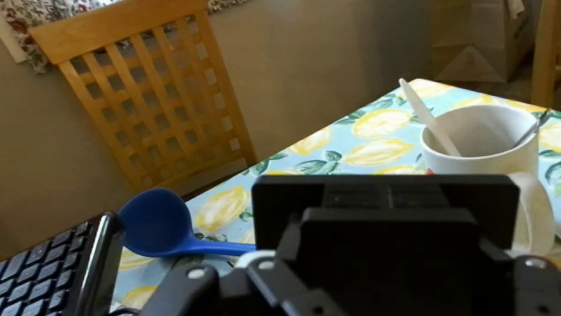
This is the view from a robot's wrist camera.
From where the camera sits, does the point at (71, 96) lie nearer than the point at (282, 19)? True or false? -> True.
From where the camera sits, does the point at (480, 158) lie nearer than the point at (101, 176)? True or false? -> True.
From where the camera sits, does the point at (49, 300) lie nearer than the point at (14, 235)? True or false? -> True.
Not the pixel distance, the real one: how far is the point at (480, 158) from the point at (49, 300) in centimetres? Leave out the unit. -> 30
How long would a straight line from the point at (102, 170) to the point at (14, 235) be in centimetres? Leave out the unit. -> 29
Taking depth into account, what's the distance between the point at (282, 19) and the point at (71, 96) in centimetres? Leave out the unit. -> 68
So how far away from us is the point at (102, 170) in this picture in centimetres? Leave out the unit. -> 129
